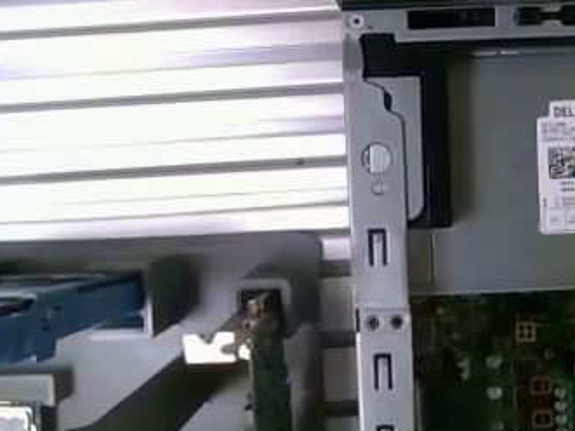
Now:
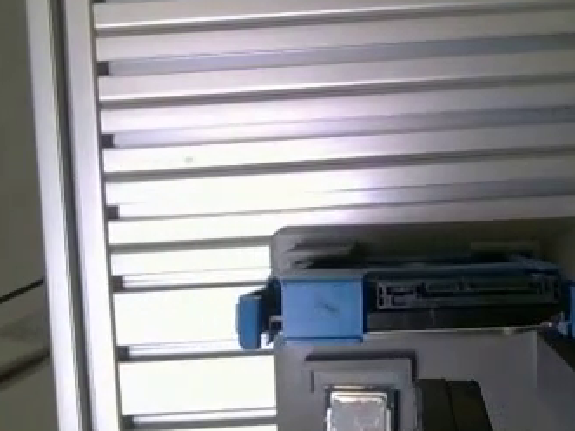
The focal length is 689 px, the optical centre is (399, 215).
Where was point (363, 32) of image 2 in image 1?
[21, 49]
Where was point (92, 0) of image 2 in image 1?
out of view
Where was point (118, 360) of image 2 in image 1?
out of view
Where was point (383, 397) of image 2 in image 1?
[27, 412]
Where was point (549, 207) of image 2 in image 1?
[205, 225]
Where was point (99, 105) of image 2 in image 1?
out of view
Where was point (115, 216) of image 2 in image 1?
out of view
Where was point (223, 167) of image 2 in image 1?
out of view
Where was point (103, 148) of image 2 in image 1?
out of view
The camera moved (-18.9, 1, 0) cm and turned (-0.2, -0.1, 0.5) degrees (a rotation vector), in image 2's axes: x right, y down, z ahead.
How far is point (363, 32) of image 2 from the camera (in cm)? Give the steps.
In image 1: (21, 49)
Lens distortion: small
With the camera's turn undone = (21, 49) rotated by (0.2, 0.1, -0.5) degrees = (21, 50)
Shift in x = 21 - 363 = -342 px
Pixels from centre = 21 - 399 = -378 px
Depth = (focal length * move right - pixels from centre * move ahead) / shift = (689 * (-18.9) - (-378) * 0) / (-342) = (-13022.1 - 0) / (-342) = -13022.1 / (-342) = 38.1 cm
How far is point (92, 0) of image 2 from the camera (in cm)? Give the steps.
In image 1: out of view, so can't triangulate
Depth by eye ~ 37.8 cm
